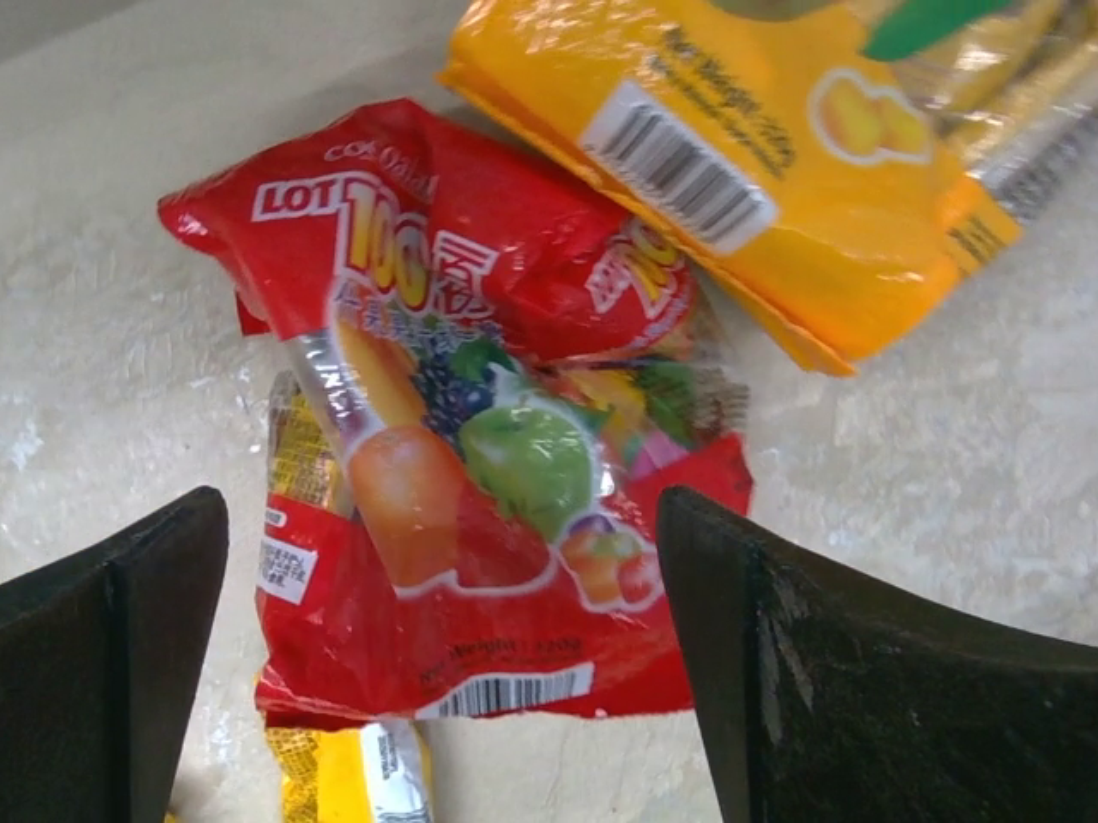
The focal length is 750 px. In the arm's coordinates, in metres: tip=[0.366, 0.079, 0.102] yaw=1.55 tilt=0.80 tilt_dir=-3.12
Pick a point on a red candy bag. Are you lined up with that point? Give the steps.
Red candy bag: pixel (479, 304)
Spot straight below the gripper: (443, 494)
Gap right in the picture ≈ 0.007 m
Gap up in the picture ≈ 0.041 m
Picture right, in the arm's axes = (cos(yaw), sin(yaw)) = (cos(1.55), sin(1.55)) = (0.021, 1.000)
Picture up, in the arm's axes = (-sin(yaw), cos(yaw)) = (-1.000, 0.021)
Move = gap right × picture right + gap up × picture up = 0.007 × (0.021, 1.000) + 0.041 × (-1.000, 0.021) = (-0.041, 0.008) m
New position = tip + move = (0.366, 0.079) + (-0.041, 0.008) = (0.325, 0.087) m
Distance to move = √((-0.041)² + 0.008²) = 0.042 m
Lined up (within 0.02 m)? 0.042 ≥ 0.02, so no
